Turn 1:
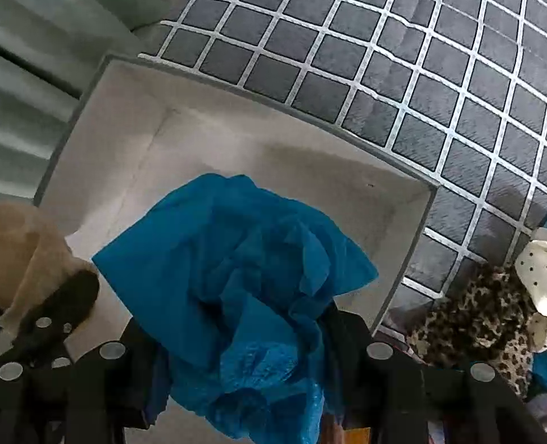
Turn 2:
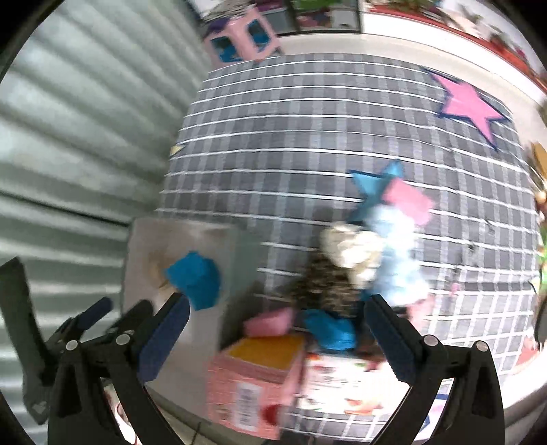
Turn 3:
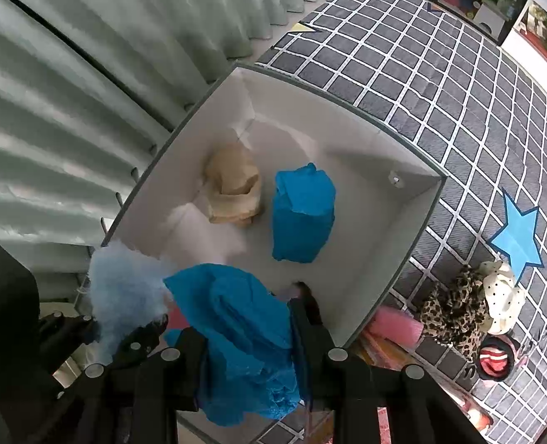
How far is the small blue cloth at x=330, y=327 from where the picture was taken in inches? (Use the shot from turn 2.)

That's 8.2 inches.

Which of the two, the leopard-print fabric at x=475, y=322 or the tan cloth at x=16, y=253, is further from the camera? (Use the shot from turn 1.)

The leopard-print fabric, by depth.

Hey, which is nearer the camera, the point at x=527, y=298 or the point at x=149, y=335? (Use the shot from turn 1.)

Should be the point at x=149, y=335.

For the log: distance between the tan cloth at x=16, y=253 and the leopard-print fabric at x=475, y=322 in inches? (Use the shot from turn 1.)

It comes to 10.5 inches.

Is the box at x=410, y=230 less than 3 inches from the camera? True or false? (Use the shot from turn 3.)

false

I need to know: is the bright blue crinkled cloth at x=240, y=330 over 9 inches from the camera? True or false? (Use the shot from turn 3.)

false

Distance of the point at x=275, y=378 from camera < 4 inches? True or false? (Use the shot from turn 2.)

false

